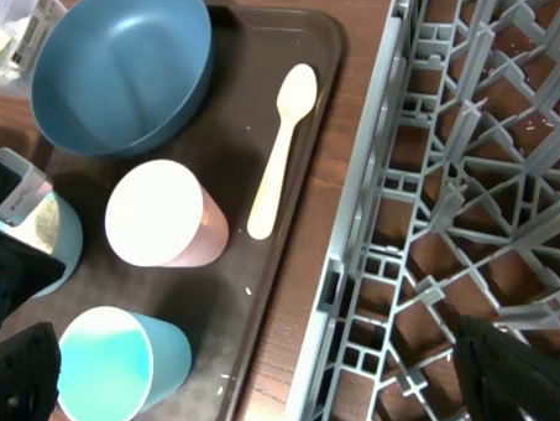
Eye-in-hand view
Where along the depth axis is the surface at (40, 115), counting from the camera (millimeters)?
379
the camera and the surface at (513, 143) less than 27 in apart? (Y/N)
Y
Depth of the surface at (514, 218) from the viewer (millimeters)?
292
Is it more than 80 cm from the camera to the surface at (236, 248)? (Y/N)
N
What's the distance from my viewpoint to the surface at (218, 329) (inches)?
13
